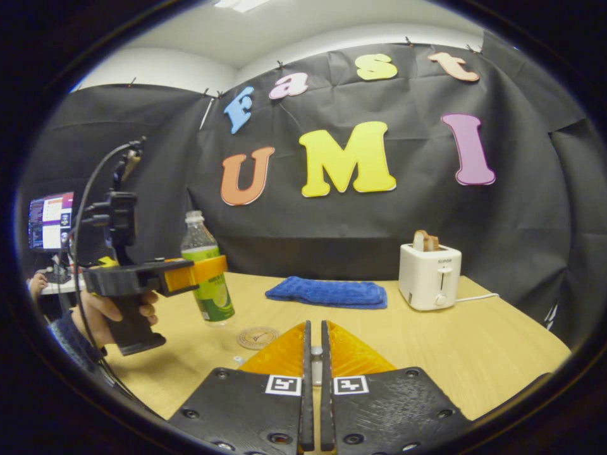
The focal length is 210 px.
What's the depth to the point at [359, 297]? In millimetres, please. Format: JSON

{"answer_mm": 500}

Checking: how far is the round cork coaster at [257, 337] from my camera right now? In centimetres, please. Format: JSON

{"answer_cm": 34.5}

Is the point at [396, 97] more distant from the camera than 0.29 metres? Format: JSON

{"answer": true}

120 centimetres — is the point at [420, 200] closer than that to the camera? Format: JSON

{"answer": true}

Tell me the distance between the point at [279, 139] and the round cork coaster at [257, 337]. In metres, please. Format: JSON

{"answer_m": 0.855}

